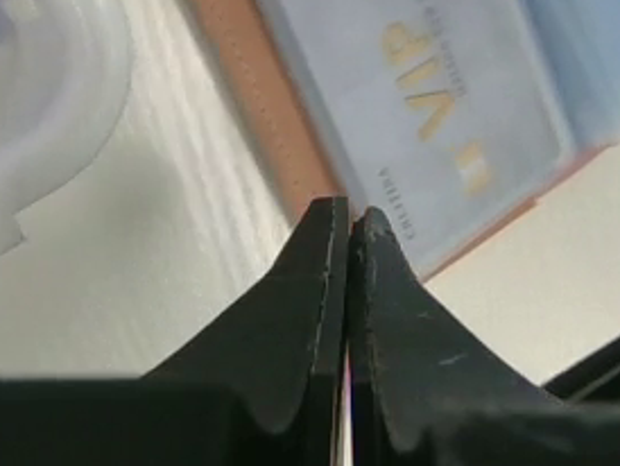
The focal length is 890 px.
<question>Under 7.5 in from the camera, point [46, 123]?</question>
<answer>Yes.</answer>
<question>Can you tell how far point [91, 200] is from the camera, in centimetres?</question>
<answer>17.3 cm.</answer>
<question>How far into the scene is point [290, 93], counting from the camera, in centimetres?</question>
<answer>18.1 cm.</answer>
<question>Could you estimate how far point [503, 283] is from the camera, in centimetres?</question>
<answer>22.2 cm.</answer>
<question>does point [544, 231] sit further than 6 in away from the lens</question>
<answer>Yes.</answer>
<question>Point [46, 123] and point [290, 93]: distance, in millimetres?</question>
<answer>64 mm.</answer>
